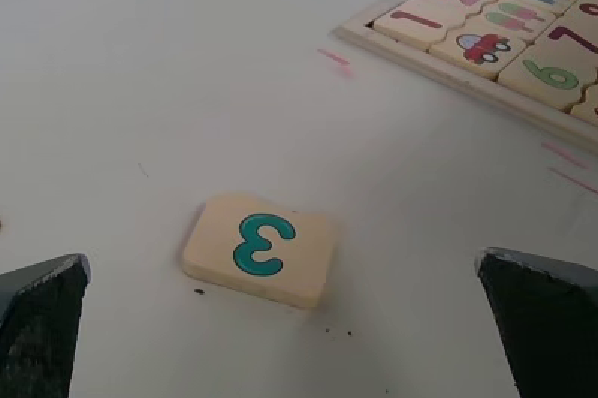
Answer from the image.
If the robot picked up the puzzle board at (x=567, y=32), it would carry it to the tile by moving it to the left in the frame.
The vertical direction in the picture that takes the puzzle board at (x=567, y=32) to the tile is down.
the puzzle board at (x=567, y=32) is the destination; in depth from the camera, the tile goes farther
